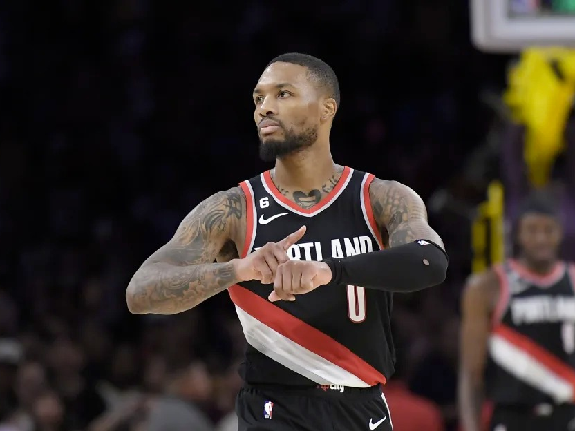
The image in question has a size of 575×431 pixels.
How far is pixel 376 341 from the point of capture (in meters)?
8.54

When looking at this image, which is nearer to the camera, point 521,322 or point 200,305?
point 521,322

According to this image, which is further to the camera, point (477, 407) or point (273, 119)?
point (477, 407)

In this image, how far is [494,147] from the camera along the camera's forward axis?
17.3 m

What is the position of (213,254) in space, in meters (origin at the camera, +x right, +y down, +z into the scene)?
(-0.27, 0.14, 8.61)

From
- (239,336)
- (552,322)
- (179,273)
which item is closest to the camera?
(179,273)

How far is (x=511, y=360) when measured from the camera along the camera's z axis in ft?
45.9

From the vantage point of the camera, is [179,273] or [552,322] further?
[552,322]

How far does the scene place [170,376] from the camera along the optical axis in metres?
18.3

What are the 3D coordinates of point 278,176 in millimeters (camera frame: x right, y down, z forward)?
(-36, -149, 8922)

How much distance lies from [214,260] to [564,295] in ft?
18.6

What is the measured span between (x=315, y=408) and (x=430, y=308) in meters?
13.1

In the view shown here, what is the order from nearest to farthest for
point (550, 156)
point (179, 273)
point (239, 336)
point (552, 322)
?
1. point (179, 273)
2. point (552, 322)
3. point (550, 156)
4. point (239, 336)

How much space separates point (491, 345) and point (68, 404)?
5298 millimetres

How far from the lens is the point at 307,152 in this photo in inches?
348

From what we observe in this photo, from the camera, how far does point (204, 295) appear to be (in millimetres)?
7892

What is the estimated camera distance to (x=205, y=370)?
58.0 ft

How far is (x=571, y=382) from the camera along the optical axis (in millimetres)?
13820

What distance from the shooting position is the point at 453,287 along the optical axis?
74.0ft

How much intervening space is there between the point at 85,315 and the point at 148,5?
606 centimetres

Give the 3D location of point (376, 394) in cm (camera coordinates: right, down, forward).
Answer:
(33, 66, 863)

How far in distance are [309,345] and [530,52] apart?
839cm

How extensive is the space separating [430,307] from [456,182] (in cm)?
246
